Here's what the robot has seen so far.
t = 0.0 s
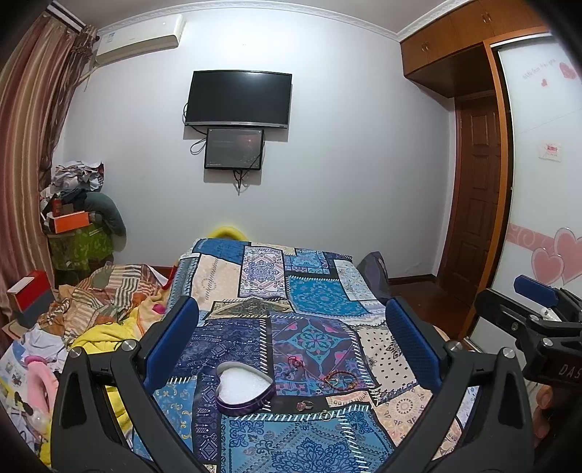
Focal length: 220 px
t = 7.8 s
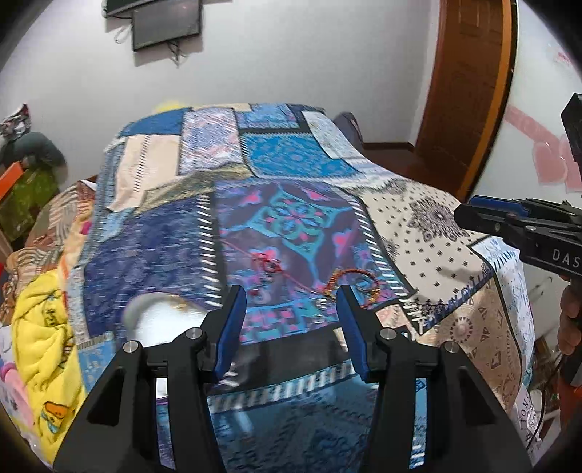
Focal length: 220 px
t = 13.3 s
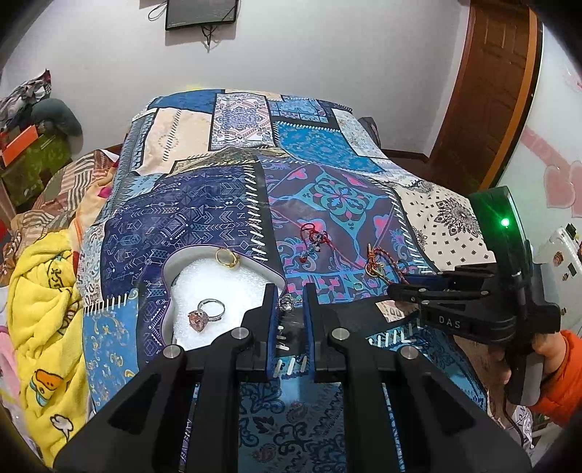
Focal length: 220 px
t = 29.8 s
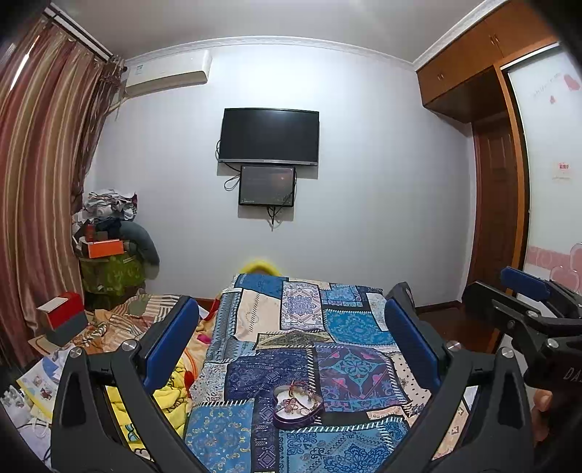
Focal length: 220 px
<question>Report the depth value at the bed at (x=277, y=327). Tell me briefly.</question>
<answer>Looks like 0.76 m.</answer>
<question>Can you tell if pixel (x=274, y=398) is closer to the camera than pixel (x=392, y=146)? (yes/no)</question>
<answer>Yes.</answer>
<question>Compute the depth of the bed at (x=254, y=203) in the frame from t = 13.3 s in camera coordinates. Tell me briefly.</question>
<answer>Roughly 0.26 m from the viewpoint.</answer>
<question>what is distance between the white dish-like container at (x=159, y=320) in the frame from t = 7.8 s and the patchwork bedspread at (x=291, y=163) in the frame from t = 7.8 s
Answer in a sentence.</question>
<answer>I'd say 0.45 m.</answer>
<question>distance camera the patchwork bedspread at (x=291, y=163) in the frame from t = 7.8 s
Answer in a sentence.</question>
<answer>That's 0.52 m.</answer>
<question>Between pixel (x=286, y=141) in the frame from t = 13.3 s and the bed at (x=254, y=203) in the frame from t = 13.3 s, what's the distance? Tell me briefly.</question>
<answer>About 0.37 m, straight-line.</answer>
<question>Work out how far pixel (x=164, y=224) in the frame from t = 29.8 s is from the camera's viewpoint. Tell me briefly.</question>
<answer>Roughly 1.60 m.</answer>
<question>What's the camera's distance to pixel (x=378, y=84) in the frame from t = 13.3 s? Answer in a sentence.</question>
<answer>I'd estimate 1.31 m.</answer>
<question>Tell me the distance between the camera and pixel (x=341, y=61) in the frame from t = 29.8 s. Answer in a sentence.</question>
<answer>It's roughly 1.55 m from the lens.</answer>
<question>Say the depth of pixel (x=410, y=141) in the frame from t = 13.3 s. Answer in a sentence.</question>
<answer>The depth is 1.79 m.</answer>
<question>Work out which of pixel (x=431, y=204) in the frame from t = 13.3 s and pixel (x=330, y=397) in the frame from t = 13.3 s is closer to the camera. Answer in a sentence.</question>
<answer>That would be pixel (x=330, y=397) in the frame from t = 13.3 s.</answer>
